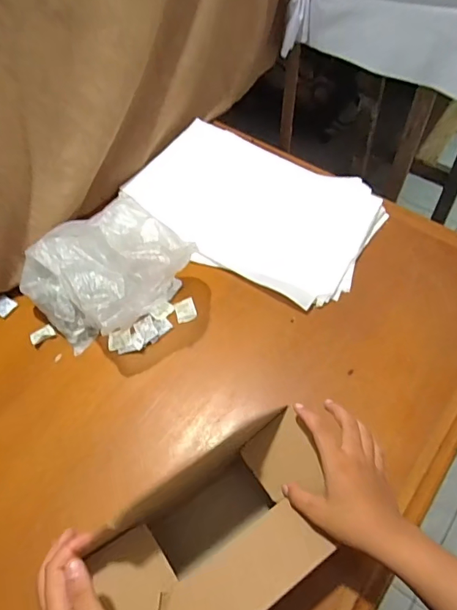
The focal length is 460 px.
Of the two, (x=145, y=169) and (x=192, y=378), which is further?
(x=145, y=169)

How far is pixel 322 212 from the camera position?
755 millimetres

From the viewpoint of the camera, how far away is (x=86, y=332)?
2.146 ft

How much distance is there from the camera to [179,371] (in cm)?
63.4

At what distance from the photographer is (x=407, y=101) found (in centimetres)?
133.5

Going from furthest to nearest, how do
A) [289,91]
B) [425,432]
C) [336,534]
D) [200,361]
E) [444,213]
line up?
[444,213] → [289,91] → [200,361] → [425,432] → [336,534]

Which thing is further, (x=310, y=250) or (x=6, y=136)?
(x=310, y=250)

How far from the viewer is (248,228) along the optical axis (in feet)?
2.464

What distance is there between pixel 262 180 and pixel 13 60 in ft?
1.288

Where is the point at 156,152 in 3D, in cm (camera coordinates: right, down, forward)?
(-12.4, -26.6, 82.7)

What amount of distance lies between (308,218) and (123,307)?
1.154ft

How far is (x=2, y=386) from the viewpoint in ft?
2.088

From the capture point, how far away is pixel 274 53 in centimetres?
99.5

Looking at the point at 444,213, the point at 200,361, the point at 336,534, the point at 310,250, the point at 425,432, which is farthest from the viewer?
the point at 444,213

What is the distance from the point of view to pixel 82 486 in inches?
22.09

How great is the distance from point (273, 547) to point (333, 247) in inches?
17.24

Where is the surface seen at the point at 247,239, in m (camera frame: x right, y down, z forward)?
(0.031, -0.103, 0.739)

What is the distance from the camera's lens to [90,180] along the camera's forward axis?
71.4cm

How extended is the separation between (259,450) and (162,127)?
0.575m

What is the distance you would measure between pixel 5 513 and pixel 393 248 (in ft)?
2.103

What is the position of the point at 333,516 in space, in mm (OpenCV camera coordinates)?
(97, 195, 414)

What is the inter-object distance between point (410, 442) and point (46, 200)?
1.960 ft

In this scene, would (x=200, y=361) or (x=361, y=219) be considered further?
(x=361, y=219)
